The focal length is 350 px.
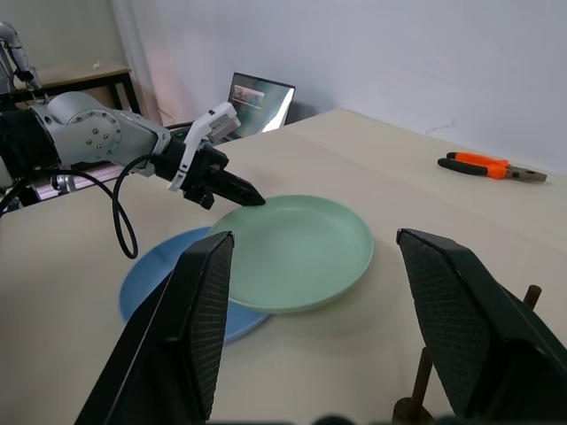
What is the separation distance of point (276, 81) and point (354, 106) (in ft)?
0.850

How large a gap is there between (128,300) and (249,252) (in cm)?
13.8

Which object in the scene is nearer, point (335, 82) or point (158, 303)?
point (158, 303)

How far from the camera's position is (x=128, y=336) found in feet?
0.208

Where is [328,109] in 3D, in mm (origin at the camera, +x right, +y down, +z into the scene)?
(130, -274, 922)

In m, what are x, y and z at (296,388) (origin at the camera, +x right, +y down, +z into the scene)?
(0.015, 0.148, 0.293)

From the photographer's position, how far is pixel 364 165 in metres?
0.619

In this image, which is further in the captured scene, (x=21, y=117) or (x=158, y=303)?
(x=21, y=117)

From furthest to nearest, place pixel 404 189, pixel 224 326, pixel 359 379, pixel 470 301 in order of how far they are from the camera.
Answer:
pixel 404 189 → pixel 359 379 → pixel 224 326 → pixel 470 301

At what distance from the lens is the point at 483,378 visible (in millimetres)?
64

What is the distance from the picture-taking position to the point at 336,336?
12.99 inches

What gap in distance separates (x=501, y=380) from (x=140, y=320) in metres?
0.067

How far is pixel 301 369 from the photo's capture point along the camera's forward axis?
1.008 ft

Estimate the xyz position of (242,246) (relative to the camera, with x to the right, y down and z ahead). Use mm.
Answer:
(-43, 39, 412)

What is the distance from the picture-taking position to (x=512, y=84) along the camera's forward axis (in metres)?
0.544

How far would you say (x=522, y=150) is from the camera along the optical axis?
56.4cm

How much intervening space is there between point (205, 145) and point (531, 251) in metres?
0.397

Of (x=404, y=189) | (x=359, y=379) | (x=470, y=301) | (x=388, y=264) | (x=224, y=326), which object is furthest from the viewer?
(x=404, y=189)

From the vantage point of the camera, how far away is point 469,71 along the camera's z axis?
1.938 ft

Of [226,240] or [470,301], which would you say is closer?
[470,301]

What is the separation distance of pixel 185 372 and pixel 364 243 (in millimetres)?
348

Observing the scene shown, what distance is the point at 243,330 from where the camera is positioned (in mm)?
324

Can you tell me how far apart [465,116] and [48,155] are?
0.641 meters
